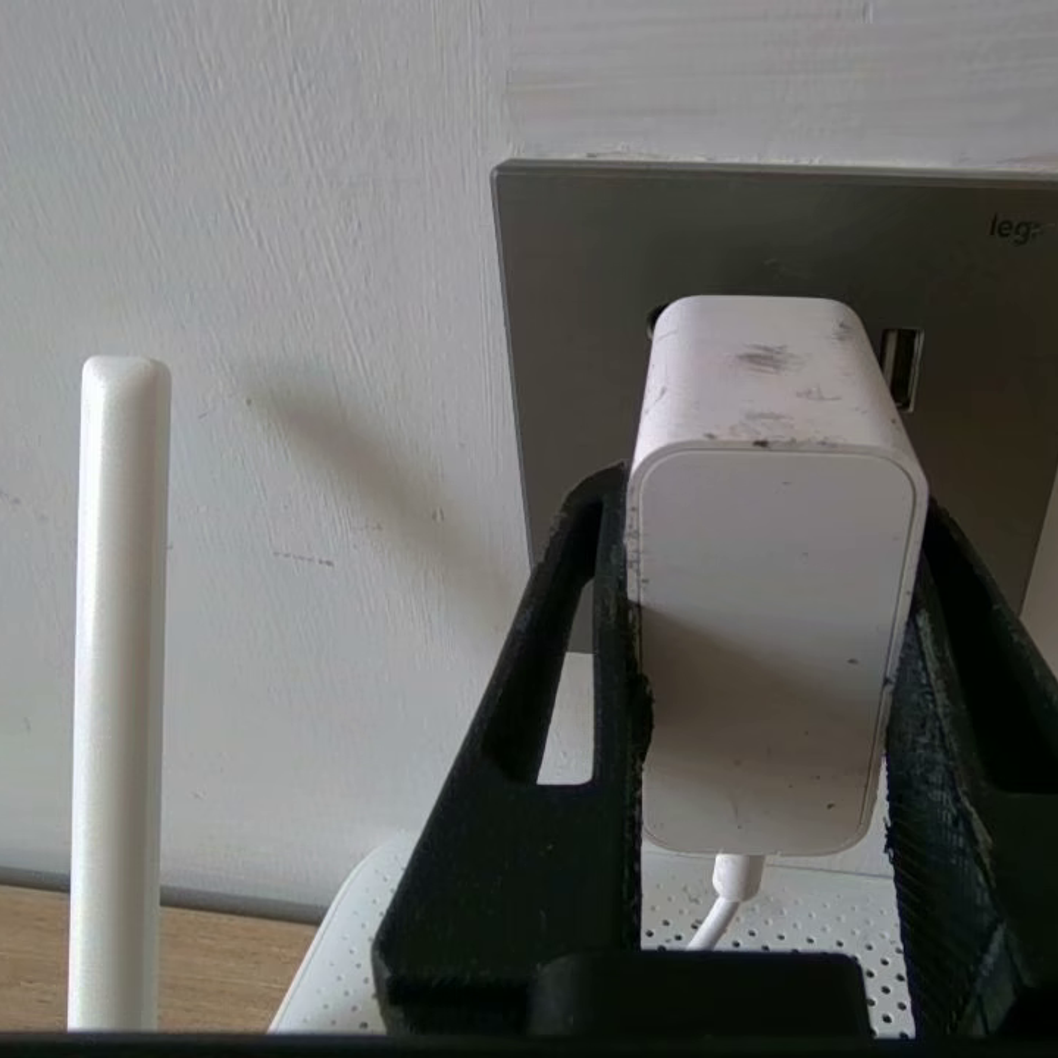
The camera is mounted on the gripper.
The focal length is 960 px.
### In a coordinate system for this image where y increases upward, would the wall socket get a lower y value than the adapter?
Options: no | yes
no

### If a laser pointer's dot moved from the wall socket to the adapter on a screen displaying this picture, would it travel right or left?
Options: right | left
left

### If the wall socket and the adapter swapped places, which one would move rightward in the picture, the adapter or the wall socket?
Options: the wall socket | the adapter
the adapter

